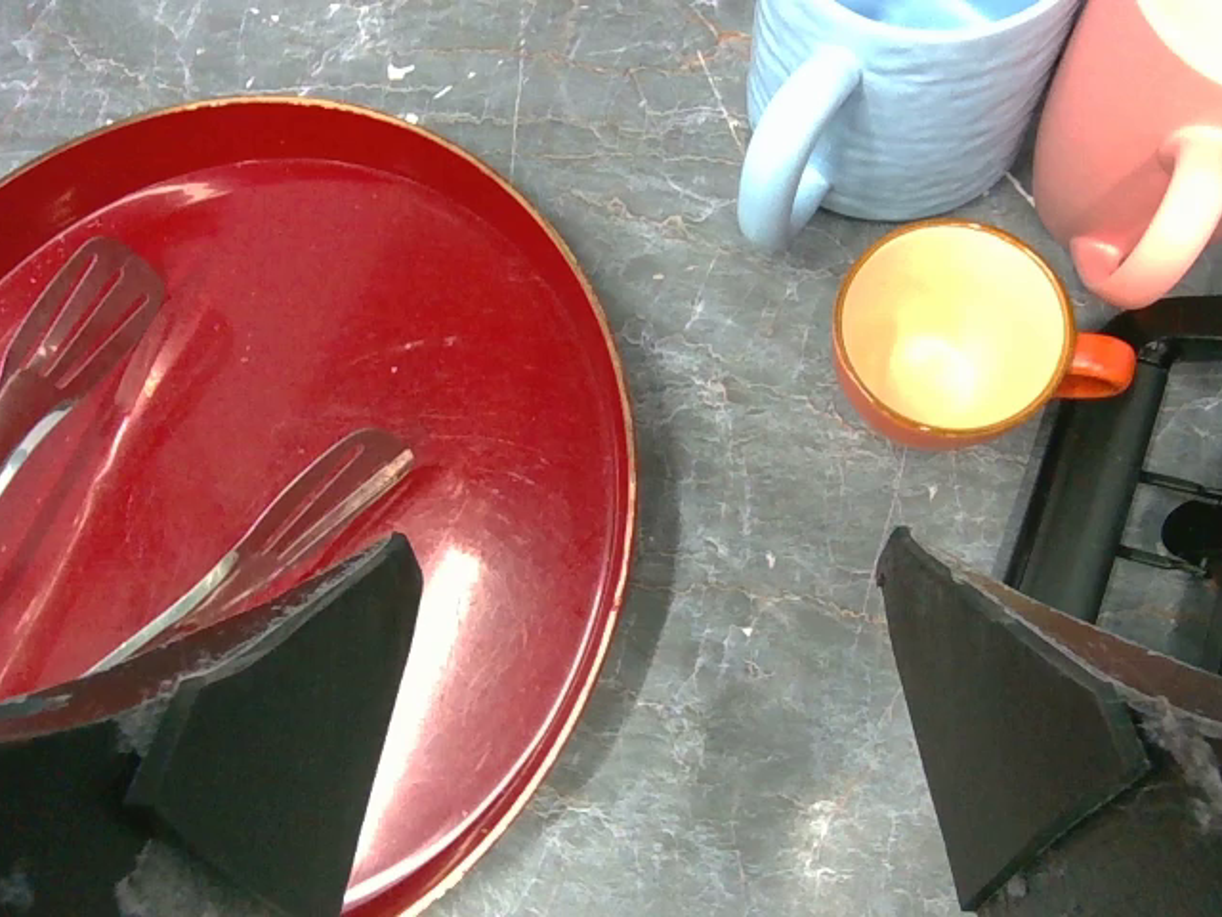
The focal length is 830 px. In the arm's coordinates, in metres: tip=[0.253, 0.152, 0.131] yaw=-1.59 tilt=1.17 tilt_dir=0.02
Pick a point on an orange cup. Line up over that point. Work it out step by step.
Orange cup: at (961, 348)
Going straight down, the gripper lands at: (687, 616)
Error right in the image ≈ 0.080 m
Error up in the image ≈ 0.067 m
Image right, in the arm's axes = (cos(yaw), sin(yaw)) = (cos(-1.59), sin(-1.59)) = (-0.019, -1.000)
Image up, in the arm's axes = (-sin(yaw), cos(yaw)) = (1.000, -0.019)
Move = error right × image right + error up × image up = 0.080 × (-0.019, -1.000) + 0.067 × (1.000, -0.019) = (0.065, -0.081) m
Target = tip + move = (0.253, 0.152) + (0.065, -0.081) = (0.318, 0.071) m
Length of the move = √(0.065² + (-0.081)²) = 0.104 m
Lined up before the move (within 0.02 m)? 0.104 ≥ 0.02, so no
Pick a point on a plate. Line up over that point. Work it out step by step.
Plate: at (382, 304)
Going straight down, the gripper lands at: (687, 616)
Error right in the image ≈ -0.110 m
Error up in the image ≈ 0.113 m
Image right, in the arm's axes = (cos(yaw), sin(yaw)) = (cos(-1.59), sin(-1.59)) = (-0.019, -1.000)
Image up, in the arm's axes = (-sin(yaw), cos(yaw)) = (1.000, -0.019)
Move = error right × image right + error up × image up = -0.110 × (-0.019, -1.000) + 0.113 × (1.000, -0.019) = (0.115, 0.108) m
Target = tip + move = (0.253, 0.152) + (0.115, 0.108) = (0.368, 0.260) m
Length of the move = √(0.115² + 0.108²) = 0.158 m
Lined up before the move (within 0.02 m)? 0.158 ≥ 0.02, so no
